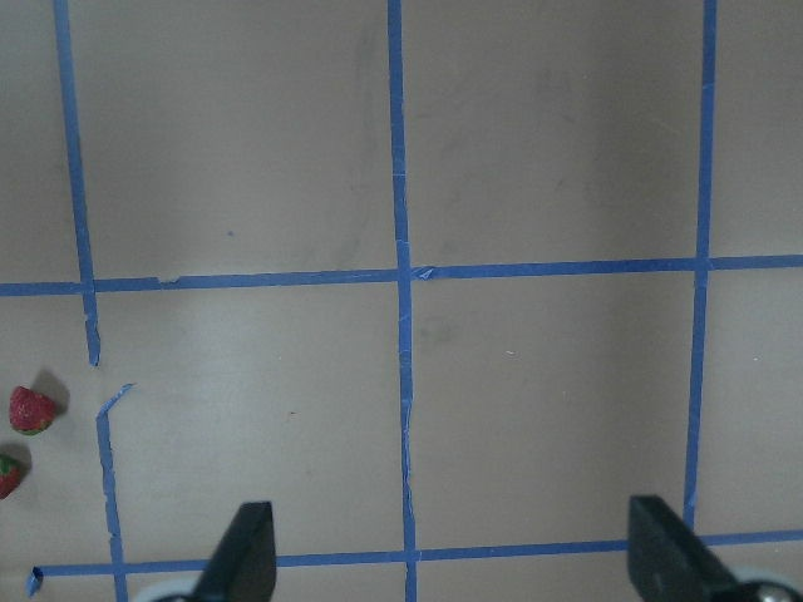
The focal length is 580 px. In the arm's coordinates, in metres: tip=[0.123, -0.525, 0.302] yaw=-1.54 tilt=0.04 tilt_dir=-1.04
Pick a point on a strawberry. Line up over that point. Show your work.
Strawberry: at (31, 410)
Where the gripper would land: (408, 344)
Offset right in the picture ~ -0.282 m
Offset up in the picture ~ -0.038 m
Picture right, in the arm's axes = (cos(yaw), sin(yaw)) = (cos(-1.54), sin(-1.54)) = (0.031, -1.000)
Picture up, in the arm's axes = (-sin(yaw), cos(yaw)) = (1.000, 0.031)
Move = offset right * picture right + offset up * picture up = -0.282 * (0.031, -1.000) + (-0.038) * (1.000, 0.031) = (-0.047, 0.281) m
Goal = tip + move = (0.123, -0.525) + (-0.047, 0.281) = (0.076, -0.244) m
Distance to move = sqrt((-0.047)**2 + 0.281**2) = 0.285 m
Lined up before moving (within 0.02 m)? 0.285 >= 0.02, so no
